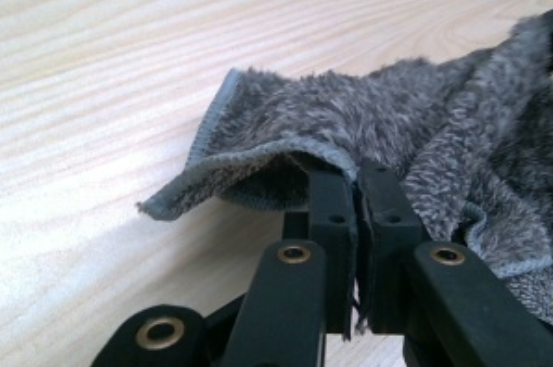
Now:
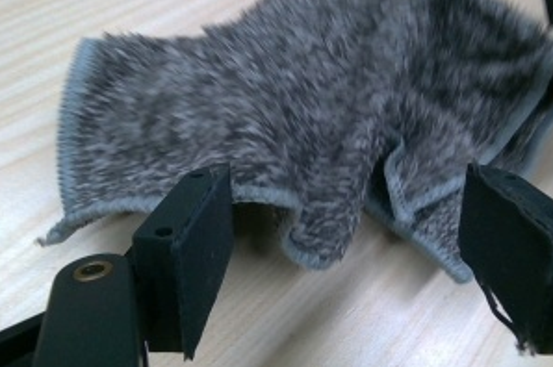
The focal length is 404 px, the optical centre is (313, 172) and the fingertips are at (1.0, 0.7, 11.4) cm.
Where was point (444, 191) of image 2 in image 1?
[518, 269]
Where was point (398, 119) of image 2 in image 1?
[479, 196]
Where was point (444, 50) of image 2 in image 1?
[527, 149]
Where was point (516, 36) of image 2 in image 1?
out of view
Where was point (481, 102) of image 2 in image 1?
[549, 206]
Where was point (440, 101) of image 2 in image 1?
[516, 191]
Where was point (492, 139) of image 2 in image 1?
[552, 242]
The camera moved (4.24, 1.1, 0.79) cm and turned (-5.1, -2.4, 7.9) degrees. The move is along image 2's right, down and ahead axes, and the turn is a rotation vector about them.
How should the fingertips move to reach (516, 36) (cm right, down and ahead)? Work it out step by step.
Same point in image 1: out of view, so can't triangulate
Depth by eye ≈ 16.4 cm
Right of the camera = (x − centre x) × depth / focal length = (516 − 313) × 16.4 / 404 = 8.2 cm
Down from the camera = (y − centre y) × depth / focal length = (36 − 172) × 16.4 / 404 = -5.5 cm
Offset = (right, down, depth) − fingertips = (8.2, -5.5, 16.4) − (1.0, 0.7, 11.4) = (7.2, -6.2, 5.0) cm
Between the fingers? no
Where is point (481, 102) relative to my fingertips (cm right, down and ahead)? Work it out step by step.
Same point in image 1: (549, 206)
Lens distortion: small
With the camera's turn undone = (549, 206) rotated by (5.1, 2.4, -7.9) degrees = (572, 136)
Shift in x = 572 − 481 = 91 px
Pixels from centre = 572 − 313 = 259 px
Depth = (focal length × move right − pixels from centre × move ahead) / shift = (404 × 4.24 − 259 × 0.79) / 91 = (1712.96 − 204.61) / 91 = 1508.35 / 91 = 16.6 cm
Right of the camera = (x − centre x) × depth / focal length = (481 − 313) × 16.6 / 404 = 6.9 cm
Down from the camera = (y − centre y) × depth / focal length = (102 − 172) × 16.6 / 404 = -2.9 cm
Offset = (right, down, depth) − fingertips = (6.9, -2.9, 16.6) − (1.0, 0.7, 11.4) = (5.9, -3.6, 5.2) cm
Between the fingers? no
